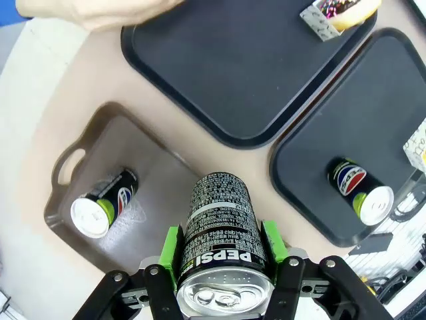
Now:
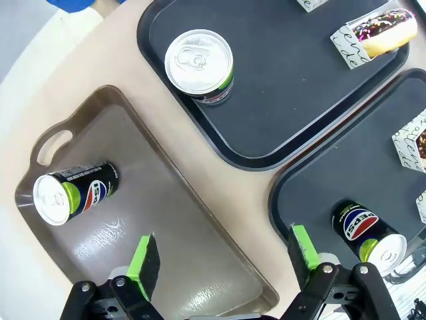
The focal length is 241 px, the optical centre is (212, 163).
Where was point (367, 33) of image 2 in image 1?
[333, 11]
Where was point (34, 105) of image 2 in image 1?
[41, 132]
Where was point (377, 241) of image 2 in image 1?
[366, 194]
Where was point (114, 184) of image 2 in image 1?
[135, 185]
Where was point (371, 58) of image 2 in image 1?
[339, 32]
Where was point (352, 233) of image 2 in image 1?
[345, 188]
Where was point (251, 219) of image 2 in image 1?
[258, 188]
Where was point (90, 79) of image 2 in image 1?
[88, 98]
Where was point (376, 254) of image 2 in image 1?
[367, 205]
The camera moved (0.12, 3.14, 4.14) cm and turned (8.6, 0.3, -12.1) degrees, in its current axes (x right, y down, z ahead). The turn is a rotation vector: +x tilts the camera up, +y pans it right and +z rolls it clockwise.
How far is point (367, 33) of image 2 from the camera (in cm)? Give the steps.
Same point in image 1: (333, 11)
Lens distortion: too large to triangulate
Estimated depth ≈ 19.2 cm
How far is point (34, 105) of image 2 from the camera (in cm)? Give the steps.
Same point in image 1: (41, 132)
Lens distortion: too large to triangulate
Estimated depth ≈ 31.0 cm
